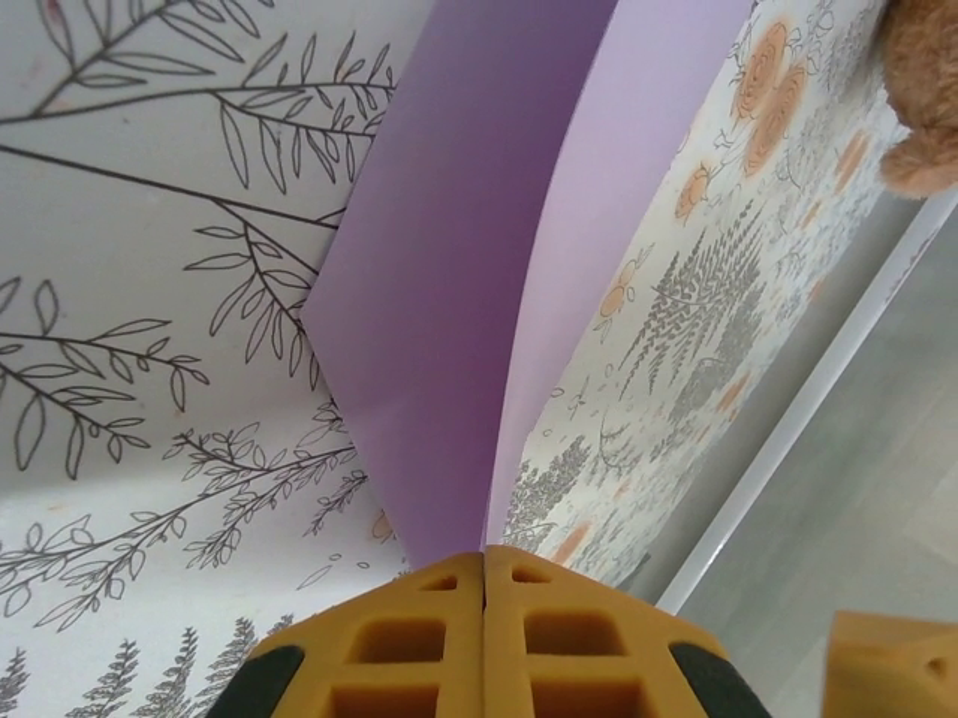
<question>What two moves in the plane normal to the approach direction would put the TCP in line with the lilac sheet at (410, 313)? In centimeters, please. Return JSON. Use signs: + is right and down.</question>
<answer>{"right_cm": -1.2, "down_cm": -3.9}</answer>
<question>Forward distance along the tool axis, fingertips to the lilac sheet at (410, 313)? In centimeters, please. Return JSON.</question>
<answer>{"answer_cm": 1.6}</answer>
